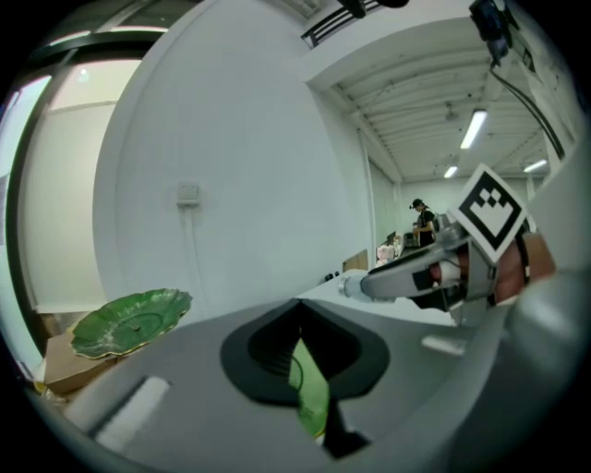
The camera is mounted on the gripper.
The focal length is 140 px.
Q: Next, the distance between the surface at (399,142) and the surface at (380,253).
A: Around 2.39 m, point to point.
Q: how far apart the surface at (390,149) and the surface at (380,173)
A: It's about 0.68 m.
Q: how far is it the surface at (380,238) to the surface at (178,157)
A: The distance is about 3.36 m.
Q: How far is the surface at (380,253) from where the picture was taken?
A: It's 2.76 m away.
